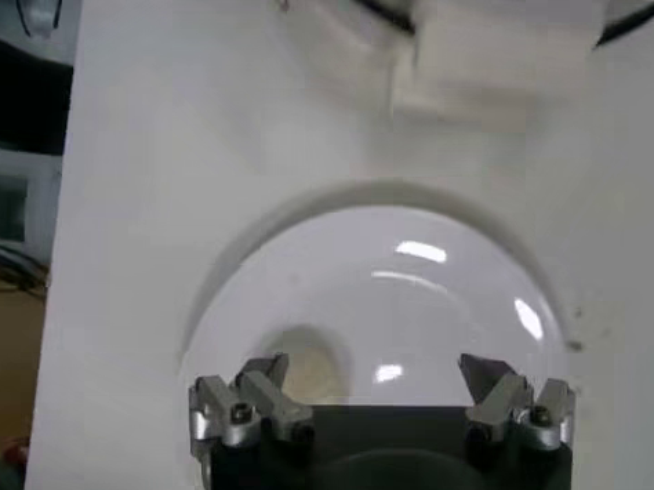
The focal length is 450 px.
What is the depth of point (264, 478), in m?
0.128
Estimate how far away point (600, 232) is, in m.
0.389
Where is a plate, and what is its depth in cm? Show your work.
Pixel: (377, 290)
Opposite edges: (210, 305), (548, 305)
Size in the image = 548 - 210 = 338 px
Actual size ≈ 27.2 cm
Distance = focal length * actual size / size in the image = 450 * 27.2 / 338 = 36.2 cm
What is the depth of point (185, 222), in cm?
36.0
